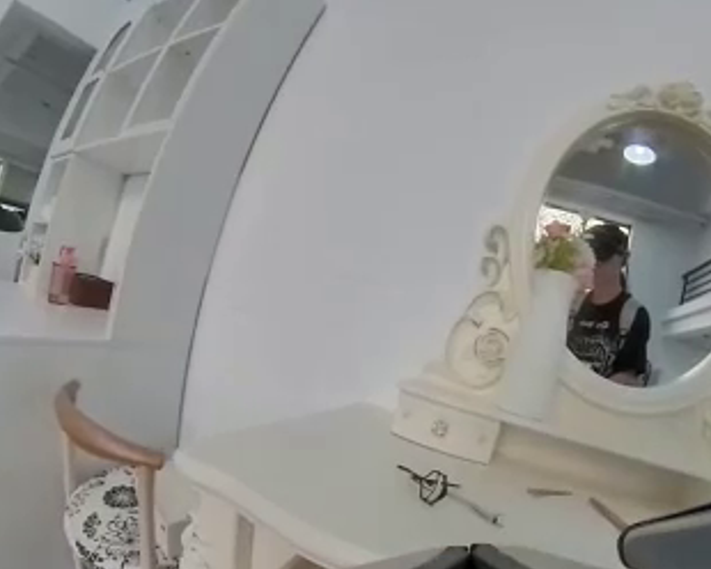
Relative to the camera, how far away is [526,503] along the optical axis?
0.321m

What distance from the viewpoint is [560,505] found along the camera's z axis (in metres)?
0.322

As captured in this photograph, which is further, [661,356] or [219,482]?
[661,356]

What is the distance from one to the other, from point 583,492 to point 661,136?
740 mm

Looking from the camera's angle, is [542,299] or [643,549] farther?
[542,299]

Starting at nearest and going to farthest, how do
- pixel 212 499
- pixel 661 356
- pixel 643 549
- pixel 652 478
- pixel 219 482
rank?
pixel 643 549, pixel 219 482, pixel 212 499, pixel 652 478, pixel 661 356

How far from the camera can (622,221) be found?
1.846 feet

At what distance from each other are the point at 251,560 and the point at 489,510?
10.95 inches

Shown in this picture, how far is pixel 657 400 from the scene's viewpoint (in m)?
0.426

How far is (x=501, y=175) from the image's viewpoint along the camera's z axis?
68.2 cm

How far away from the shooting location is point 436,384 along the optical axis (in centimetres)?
60.1

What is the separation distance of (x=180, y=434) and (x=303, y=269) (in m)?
0.619

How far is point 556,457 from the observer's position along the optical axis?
1.555 ft

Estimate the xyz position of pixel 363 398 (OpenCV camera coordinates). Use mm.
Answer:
(10, 234, 711)

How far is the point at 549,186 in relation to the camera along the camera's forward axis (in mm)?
609

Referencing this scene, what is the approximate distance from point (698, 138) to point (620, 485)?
736 millimetres

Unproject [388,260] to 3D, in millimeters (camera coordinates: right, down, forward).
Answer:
(69, -52, 757)

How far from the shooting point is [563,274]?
478 mm

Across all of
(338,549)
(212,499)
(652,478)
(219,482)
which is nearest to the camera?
(338,549)

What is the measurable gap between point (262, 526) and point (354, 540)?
0.088 metres

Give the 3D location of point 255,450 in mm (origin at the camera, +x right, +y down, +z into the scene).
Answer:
(-120, 177, 368)

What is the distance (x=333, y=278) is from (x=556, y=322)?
49.5 cm

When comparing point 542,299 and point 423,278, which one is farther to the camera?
point 423,278
